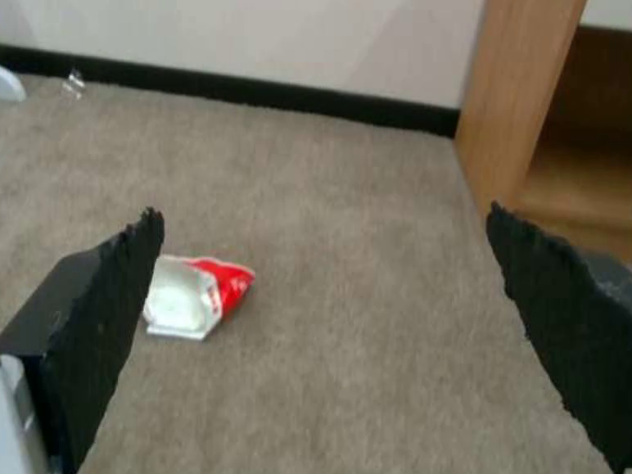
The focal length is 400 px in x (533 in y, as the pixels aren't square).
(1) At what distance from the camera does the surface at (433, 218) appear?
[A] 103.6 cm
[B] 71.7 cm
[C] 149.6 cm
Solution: [B] 71.7 cm
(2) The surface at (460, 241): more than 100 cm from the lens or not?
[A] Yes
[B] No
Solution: [B] No
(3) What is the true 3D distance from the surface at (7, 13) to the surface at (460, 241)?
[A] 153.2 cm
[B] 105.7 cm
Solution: [B] 105.7 cm
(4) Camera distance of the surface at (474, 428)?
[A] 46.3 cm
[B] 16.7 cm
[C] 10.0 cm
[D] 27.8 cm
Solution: [A] 46.3 cm
